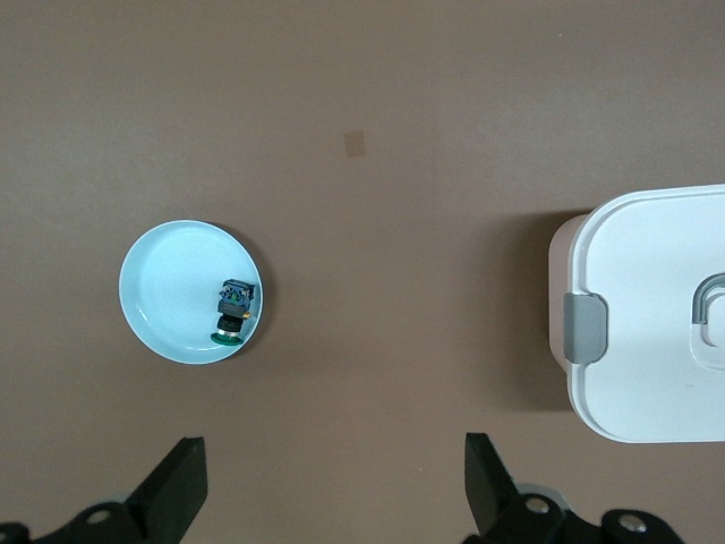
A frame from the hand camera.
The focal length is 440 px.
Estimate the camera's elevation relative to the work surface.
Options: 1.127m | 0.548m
0.548m

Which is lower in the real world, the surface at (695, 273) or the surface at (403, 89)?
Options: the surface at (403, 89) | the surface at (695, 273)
the surface at (403, 89)

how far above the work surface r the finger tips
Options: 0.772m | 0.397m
0.397m

